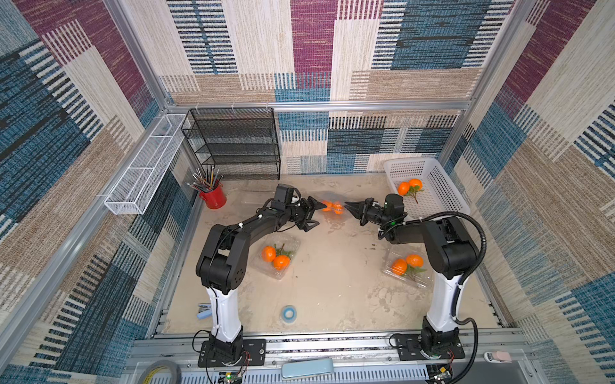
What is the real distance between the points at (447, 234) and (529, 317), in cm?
44.9
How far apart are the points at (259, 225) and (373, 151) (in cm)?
75.0
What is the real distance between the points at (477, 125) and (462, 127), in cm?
7.9
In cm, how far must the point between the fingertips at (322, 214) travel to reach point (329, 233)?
12.0
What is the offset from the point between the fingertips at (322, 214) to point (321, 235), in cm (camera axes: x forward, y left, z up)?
7.9, 0.0, -9.2
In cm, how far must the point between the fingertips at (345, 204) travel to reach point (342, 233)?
14.0
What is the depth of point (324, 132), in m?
1.087
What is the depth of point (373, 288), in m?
0.875
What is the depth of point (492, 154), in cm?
87.5
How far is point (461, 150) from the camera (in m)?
1.065
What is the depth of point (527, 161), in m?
0.733
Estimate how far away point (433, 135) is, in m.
1.101
